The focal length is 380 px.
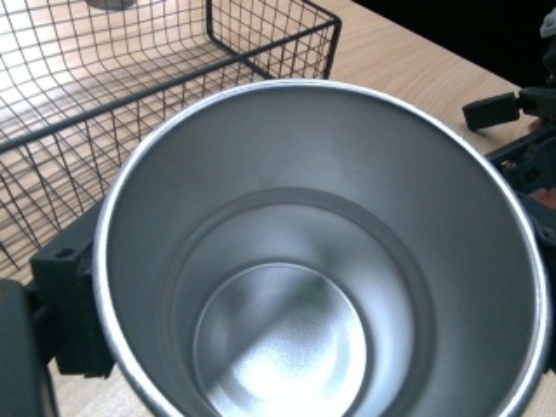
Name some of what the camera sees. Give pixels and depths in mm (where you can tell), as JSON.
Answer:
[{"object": "basket", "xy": [51, 105], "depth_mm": 292}, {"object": "empty cup", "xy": [303, 287]}]

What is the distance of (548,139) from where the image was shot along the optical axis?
20.8cm

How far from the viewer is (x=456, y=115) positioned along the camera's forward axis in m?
0.347

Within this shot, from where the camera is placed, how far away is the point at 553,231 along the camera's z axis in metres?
0.074

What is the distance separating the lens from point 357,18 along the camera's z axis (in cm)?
44.4

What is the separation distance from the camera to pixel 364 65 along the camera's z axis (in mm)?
379

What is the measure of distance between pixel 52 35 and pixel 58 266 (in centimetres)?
37.6

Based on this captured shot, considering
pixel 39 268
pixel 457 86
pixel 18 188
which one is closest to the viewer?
pixel 39 268

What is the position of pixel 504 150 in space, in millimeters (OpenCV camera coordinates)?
(141, -36, 230)

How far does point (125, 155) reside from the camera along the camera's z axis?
0.867 ft

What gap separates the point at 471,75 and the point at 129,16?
0.364 metres

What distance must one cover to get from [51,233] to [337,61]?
0.965ft

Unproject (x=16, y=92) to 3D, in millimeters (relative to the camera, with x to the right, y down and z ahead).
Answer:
(-203, -90, 297)

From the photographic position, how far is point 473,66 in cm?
40.4

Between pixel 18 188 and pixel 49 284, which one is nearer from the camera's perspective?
pixel 49 284

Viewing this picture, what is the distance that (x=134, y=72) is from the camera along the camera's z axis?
0.330 metres

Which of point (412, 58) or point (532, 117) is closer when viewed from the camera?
point (532, 117)

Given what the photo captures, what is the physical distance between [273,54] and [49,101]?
0.198m
